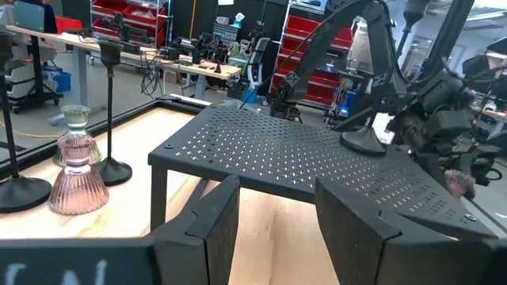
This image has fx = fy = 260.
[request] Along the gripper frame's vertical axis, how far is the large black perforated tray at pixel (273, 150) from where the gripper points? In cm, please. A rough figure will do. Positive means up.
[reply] -5
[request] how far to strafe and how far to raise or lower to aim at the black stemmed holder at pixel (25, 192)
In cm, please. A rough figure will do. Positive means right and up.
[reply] (-31, -12)
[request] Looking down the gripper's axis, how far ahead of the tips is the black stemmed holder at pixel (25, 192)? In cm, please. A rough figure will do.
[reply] 19
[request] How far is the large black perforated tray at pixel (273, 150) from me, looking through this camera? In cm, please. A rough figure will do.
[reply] 30
